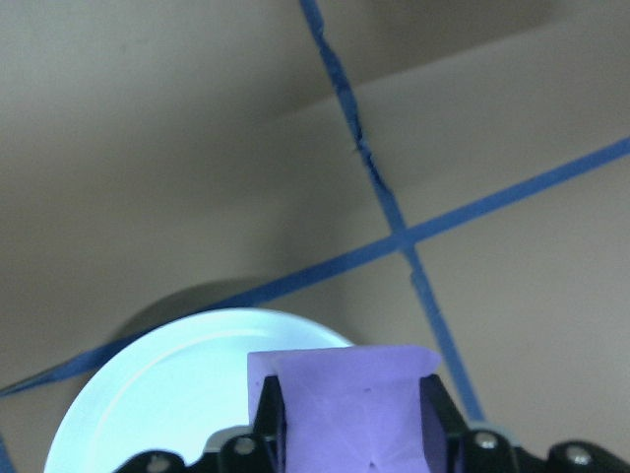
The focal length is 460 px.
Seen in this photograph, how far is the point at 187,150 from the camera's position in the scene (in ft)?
0.848

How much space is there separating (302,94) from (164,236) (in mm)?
114

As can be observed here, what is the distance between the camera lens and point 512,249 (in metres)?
0.274

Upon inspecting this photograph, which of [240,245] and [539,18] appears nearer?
[240,245]

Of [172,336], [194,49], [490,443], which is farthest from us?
[194,49]

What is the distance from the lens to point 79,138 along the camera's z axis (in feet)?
0.828

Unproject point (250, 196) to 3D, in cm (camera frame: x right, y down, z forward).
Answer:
(-3.9, -2.2, 26.0)

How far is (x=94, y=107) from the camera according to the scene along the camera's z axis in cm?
25.5

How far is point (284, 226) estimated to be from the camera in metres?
0.260

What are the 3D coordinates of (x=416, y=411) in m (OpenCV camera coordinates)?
(0.034, 0.061, 0.157)

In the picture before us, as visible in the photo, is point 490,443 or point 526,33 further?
point 526,33

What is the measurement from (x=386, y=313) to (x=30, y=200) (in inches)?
8.12

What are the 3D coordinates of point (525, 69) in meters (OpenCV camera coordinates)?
(0.130, -0.105, 0.286)

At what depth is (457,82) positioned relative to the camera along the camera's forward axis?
0.920 feet

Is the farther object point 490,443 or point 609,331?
point 609,331

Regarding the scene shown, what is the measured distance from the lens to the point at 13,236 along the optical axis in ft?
0.799

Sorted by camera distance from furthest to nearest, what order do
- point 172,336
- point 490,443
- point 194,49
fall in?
point 194,49 > point 172,336 > point 490,443

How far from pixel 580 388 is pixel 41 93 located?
35.5 cm

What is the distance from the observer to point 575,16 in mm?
294

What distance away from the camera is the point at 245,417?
0.798 feet

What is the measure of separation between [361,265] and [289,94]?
0.358 ft

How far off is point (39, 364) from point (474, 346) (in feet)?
0.786

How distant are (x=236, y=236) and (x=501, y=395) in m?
0.179
